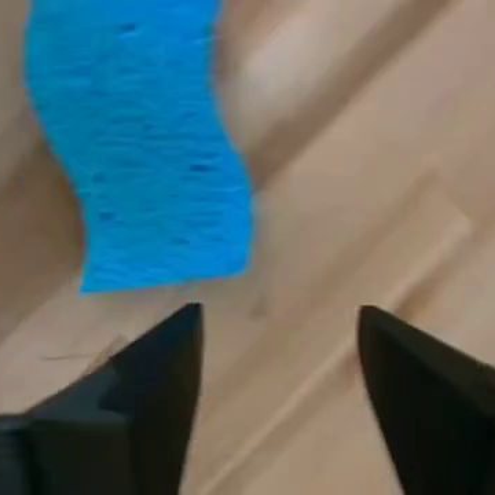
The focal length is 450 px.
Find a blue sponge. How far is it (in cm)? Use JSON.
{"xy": [117, 52], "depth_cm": 15.4}
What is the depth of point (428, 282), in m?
0.223
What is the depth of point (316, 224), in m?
0.202
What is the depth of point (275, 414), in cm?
21.8
